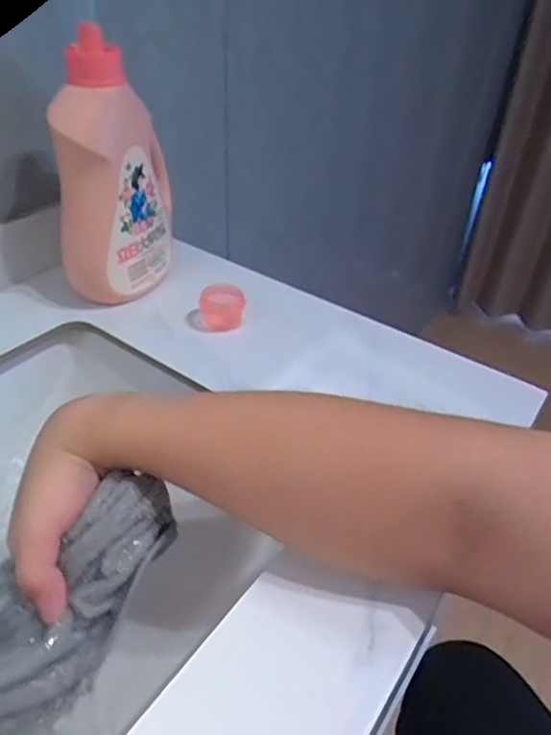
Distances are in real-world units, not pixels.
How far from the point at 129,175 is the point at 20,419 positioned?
24.7cm

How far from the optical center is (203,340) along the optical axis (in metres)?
0.508

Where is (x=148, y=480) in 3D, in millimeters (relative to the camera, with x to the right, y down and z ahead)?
(-81, 72, 354)

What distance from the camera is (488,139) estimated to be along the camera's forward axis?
158.7 cm

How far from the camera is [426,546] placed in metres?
0.286

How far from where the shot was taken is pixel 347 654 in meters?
0.294

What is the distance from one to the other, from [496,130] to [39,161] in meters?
1.411

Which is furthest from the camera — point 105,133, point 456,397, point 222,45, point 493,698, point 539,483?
point 222,45

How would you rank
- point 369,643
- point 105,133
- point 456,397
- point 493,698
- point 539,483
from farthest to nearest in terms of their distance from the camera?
point 493,698
point 456,397
point 105,133
point 369,643
point 539,483

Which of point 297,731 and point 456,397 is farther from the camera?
point 456,397

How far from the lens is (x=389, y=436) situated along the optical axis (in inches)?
11.63

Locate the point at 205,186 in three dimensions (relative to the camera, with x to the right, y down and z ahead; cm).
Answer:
(-10.5, -27.2, 83.2)

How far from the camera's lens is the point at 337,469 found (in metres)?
0.292

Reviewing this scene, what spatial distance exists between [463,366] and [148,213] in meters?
0.327

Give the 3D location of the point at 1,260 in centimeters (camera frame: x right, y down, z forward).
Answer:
(-27.0, -10.5, 54.5)

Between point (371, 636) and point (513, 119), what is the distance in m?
1.520

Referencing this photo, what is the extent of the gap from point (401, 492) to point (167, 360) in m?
0.260

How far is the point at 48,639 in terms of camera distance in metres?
0.328

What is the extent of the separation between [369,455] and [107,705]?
0.244 m

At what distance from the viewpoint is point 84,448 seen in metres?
0.340

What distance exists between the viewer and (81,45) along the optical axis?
1.456 ft

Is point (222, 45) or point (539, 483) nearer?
point (539, 483)

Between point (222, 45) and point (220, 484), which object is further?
point (222, 45)
